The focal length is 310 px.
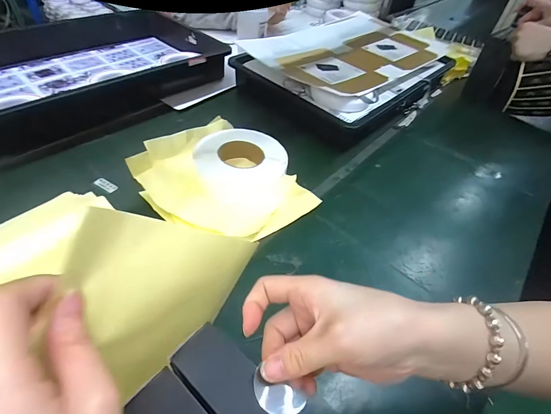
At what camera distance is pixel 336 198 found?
21.17 inches

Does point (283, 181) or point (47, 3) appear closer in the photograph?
point (283, 181)

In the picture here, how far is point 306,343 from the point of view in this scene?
18.9cm

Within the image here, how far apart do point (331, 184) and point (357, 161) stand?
0.101 metres

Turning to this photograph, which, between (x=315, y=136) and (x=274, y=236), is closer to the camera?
(x=274, y=236)

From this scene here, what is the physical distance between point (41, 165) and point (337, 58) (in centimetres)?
64.4

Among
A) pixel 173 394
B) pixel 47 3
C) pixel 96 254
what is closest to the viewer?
pixel 96 254

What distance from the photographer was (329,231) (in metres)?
0.491

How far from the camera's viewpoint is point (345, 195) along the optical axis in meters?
0.546

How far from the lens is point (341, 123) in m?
0.602

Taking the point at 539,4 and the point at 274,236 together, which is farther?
the point at 539,4

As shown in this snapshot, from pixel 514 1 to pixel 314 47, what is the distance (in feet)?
2.580

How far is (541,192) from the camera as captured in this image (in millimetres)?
581

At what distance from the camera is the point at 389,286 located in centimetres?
42.1

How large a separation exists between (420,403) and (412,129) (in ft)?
1.902

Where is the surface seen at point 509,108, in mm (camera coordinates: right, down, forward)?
(631, -265, 833)

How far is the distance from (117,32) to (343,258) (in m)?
0.886

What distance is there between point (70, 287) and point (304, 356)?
0.131 metres

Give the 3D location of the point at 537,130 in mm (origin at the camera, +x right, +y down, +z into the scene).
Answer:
(662, -193, 781)

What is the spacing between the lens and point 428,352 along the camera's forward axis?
188 mm

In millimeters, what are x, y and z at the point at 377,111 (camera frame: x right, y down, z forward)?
(215, -200, 650)

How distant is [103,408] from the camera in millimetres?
129

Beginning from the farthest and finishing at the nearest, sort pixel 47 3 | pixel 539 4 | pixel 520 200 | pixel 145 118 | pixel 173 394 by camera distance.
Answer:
pixel 47 3
pixel 539 4
pixel 145 118
pixel 520 200
pixel 173 394
